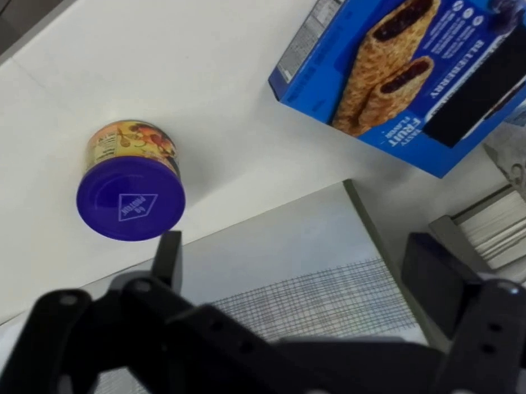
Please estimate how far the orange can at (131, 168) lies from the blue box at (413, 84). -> The direct distance between the orange can and the blue box works out to 225 millimetres.
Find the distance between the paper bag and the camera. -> The z-distance from the camera to the paper bag is 401 millimetres.
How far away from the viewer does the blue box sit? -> The camera sees the blue box at a depth of 315 millimetres.
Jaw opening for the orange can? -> The orange can is approximately 79 millimetres in width.
